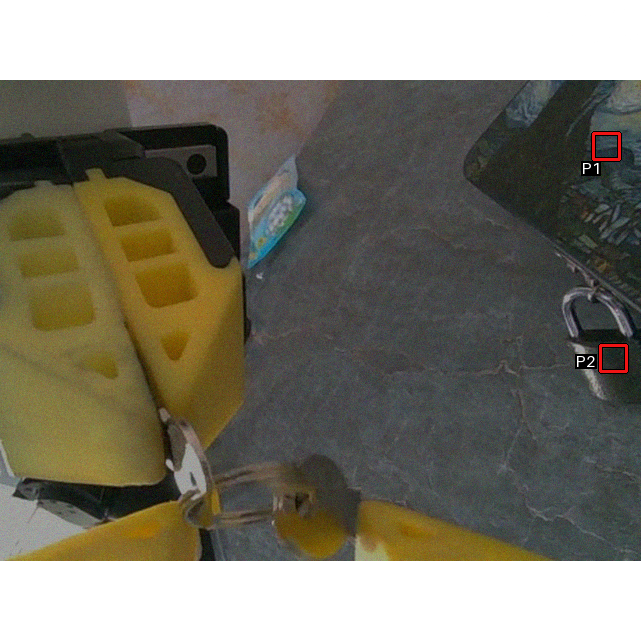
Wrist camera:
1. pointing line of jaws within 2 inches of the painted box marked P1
no
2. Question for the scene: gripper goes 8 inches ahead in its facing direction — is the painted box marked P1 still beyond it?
no
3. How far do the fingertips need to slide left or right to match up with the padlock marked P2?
right by 5.1 inches
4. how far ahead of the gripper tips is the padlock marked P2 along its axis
4.4 inches
